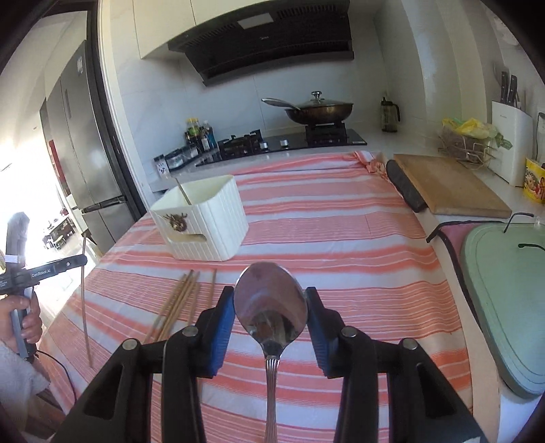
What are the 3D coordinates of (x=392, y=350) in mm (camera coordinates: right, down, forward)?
(50, 46, 64)

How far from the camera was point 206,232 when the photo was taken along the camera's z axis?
0.350 metres

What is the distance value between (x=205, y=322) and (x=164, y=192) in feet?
3.369

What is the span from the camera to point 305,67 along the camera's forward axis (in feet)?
2.945

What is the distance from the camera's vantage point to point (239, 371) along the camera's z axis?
0.210 meters

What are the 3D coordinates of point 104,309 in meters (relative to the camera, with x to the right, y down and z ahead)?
(-0.355, 0.160, 0.326)

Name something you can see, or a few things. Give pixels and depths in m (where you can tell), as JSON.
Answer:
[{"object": "box", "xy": [211, 225], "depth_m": 0.345}, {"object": "metal spoon", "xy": [269, 293]}, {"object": "lidded wok", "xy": [320, 111], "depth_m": 0.721}, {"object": "wooden cutting board", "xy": [453, 184]}, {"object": "knife block", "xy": [511, 140]}, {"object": "loose chopsticks", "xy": [181, 300], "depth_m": 0.322}]

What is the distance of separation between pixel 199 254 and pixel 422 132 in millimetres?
901

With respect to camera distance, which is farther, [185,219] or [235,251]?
[235,251]

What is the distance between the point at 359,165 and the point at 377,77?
764 millimetres

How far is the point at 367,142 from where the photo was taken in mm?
719

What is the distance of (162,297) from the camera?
13.30 inches

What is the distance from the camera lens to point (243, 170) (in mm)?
735

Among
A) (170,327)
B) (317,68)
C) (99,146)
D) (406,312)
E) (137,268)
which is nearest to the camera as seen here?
(406,312)

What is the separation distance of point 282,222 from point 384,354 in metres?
0.397

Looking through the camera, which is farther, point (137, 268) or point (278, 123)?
point (278, 123)

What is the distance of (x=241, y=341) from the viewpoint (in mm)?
246

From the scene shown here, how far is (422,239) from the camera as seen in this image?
304 millimetres
